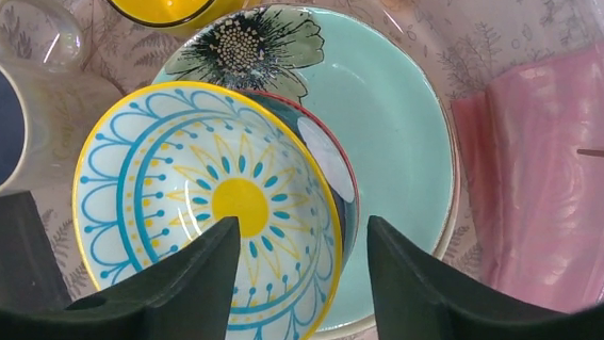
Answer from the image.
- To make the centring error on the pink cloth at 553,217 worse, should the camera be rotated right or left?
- Left.
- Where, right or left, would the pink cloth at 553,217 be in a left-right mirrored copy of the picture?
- Left.
